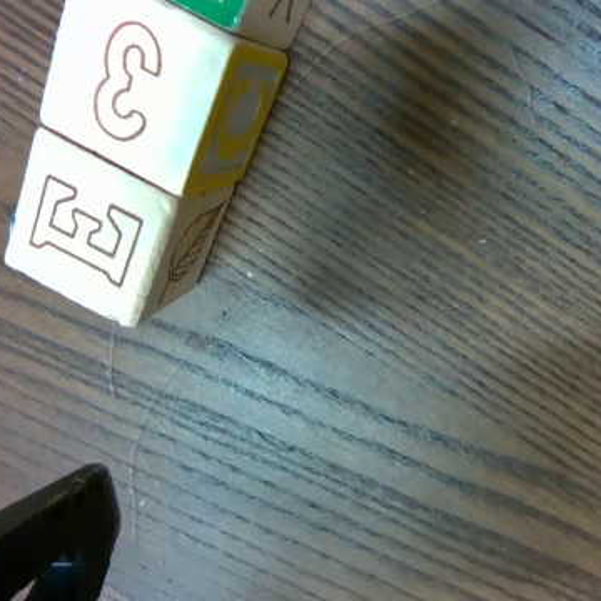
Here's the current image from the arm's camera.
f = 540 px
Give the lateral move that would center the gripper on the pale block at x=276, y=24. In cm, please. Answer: 1.9 cm to the left.
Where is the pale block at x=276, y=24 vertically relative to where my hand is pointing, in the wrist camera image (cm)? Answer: 7.6 cm up.
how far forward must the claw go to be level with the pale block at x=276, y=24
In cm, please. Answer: 4.2 cm.
